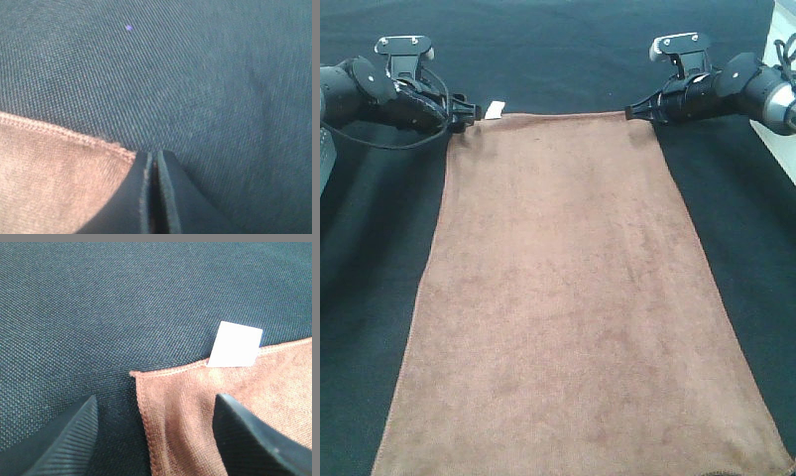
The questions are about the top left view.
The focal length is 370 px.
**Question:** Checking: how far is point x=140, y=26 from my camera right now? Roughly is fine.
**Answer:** Point x=140, y=26 sits about 173 millimetres away.

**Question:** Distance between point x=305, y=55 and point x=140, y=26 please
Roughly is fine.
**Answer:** Around 76 millimetres, point to point.

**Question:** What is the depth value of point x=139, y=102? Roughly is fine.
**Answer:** Its depth is about 153 millimetres.

